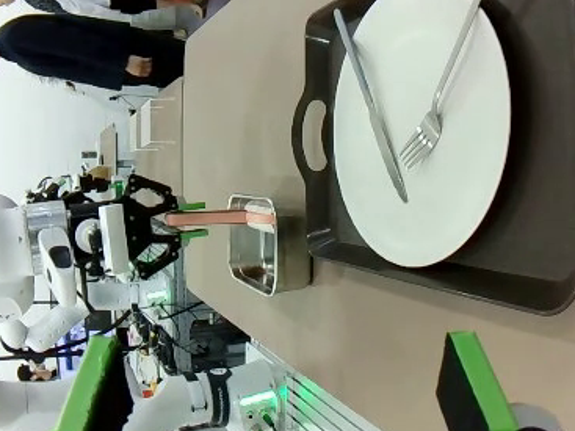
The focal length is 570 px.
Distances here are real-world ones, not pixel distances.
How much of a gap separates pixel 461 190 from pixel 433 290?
0.11m

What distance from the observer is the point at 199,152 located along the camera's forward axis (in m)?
1.20

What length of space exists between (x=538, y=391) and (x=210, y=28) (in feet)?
3.13

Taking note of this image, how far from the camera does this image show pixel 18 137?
4.18m

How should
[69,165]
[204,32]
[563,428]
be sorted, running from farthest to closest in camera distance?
[69,165]
[204,32]
[563,428]

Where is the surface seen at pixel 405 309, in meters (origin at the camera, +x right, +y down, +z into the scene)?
(0.116, 0.094, 0.551)

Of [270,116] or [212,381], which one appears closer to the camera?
[270,116]

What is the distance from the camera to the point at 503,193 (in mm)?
423

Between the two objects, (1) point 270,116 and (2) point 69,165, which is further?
(2) point 69,165

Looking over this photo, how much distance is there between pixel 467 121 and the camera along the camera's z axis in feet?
1.42

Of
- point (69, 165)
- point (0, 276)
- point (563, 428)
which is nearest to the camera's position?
point (563, 428)

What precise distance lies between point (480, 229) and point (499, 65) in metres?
0.14

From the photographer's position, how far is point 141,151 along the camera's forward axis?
2.77 m

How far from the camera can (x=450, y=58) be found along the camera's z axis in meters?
0.43

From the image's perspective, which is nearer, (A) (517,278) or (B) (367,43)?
(A) (517,278)

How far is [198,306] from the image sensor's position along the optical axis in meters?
2.30

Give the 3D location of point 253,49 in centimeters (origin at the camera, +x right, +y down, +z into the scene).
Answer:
(-5.7, -27.2, 90.3)

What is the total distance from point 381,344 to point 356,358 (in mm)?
59

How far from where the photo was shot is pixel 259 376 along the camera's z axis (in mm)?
1209

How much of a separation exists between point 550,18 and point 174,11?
4.81 m

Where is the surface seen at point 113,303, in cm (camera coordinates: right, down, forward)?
(-71.5, 36.3, 224.8)

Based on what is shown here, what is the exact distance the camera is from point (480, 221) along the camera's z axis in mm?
413

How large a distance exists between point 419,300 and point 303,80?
0.35 meters
